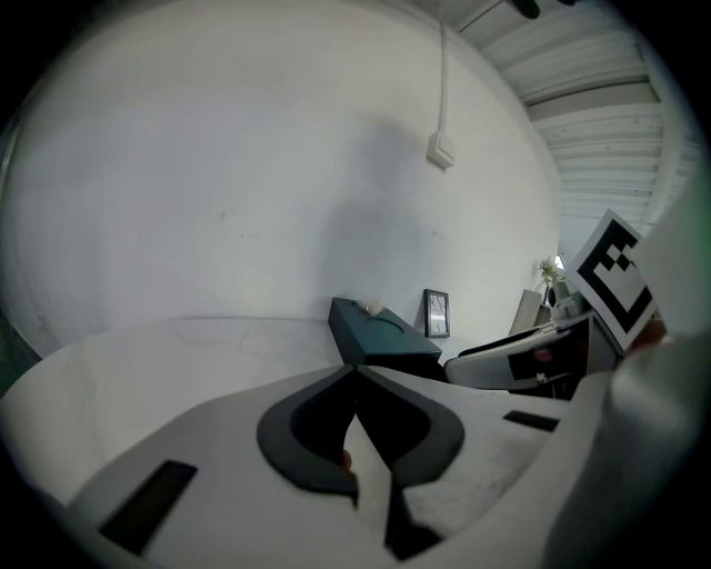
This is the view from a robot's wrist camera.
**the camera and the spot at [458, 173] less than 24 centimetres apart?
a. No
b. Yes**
a

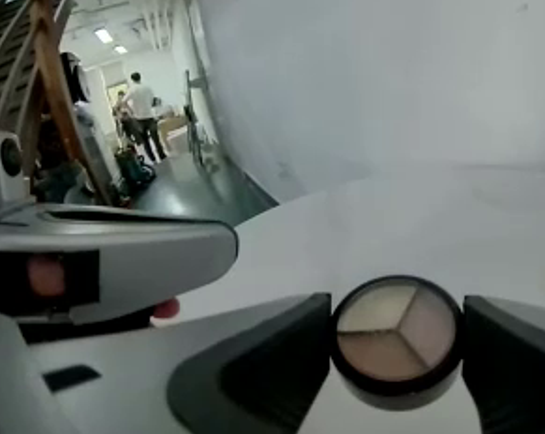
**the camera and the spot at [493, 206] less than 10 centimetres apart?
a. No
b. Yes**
a

